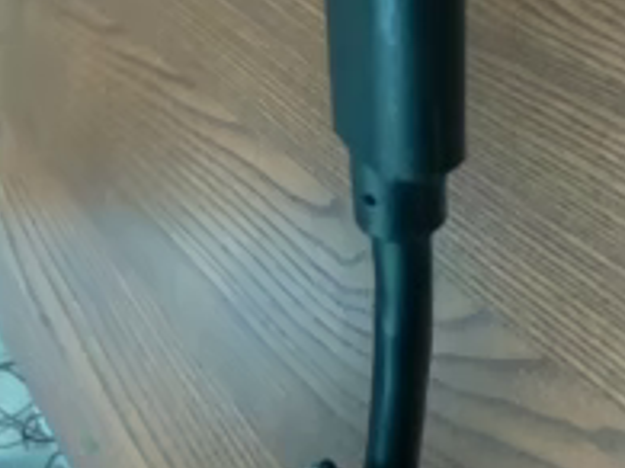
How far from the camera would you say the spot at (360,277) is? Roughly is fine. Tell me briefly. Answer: Looks like 0.42 metres.
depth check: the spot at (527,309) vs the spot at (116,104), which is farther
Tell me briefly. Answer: Farther: the spot at (116,104)
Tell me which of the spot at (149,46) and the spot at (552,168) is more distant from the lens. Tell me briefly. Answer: The spot at (149,46).
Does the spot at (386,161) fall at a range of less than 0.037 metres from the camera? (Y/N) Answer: N
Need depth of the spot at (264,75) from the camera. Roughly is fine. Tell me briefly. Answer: 0.50 metres.
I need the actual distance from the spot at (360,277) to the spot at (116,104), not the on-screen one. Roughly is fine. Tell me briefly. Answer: roughly 0.28 metres
